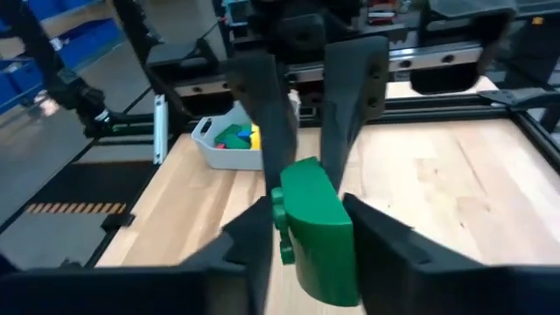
Please tell me the depth of the green block at (317, 222) as seen from the camera.
a) 0.086 metres
b) 0.189 metres
a) 0.086 metres
Between the spot at (7, 57) and the spot at (366, 184), what's the distance?
a) 12.102 metres
b) 1.756 metres
c) 6.359 metres
d) 3.341 metres
d) 3.341 metres
Please tell me whether the spot at (216, 171) or the spot at (291, 83) is farther from the camera.
a) the spot at (291, 83)
b) the spot at (216, 171)
b) the spot at (216, 171)
Of the spot at (378, 151) and the spot at (171, 79), which is a longer way from the camera?
a) the spot at (171, 79)
b) the spot at (378, 151)
b) the spot at (378, 151)
Measure how much further back the spot at (366, 184) is relative to the spot at (164, 80).
a) 0.180 metres
b) 0.322 metres
b) 0.322 metres
Determine whether the spot at (7, 57) is located at a distance greater than 5 metres from the camera.
a) Yes
b) No
b) No
Quick check: how far is the green block at (317, 222) from the spot at (164, 80)?
a) 0.266 metres
b) 0.070 metres
c) 0.136 metres
d) 0.036 metres
c) 0.136 metres
